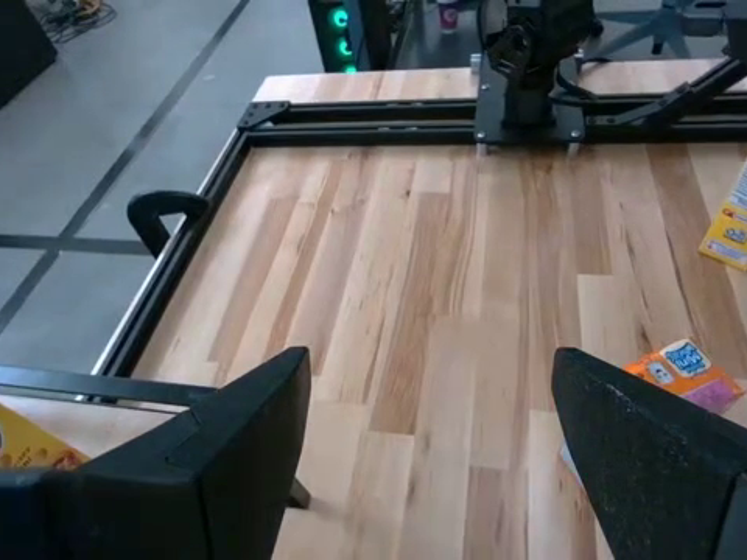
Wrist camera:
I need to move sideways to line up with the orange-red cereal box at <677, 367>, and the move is 14.7 cm right.
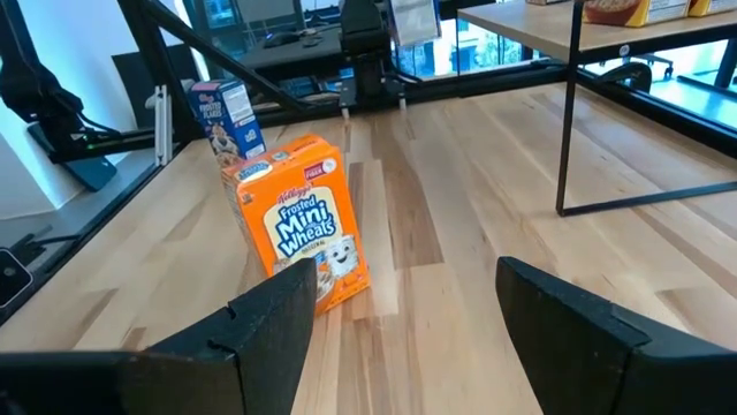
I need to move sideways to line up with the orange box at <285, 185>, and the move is 6.9 cm left.
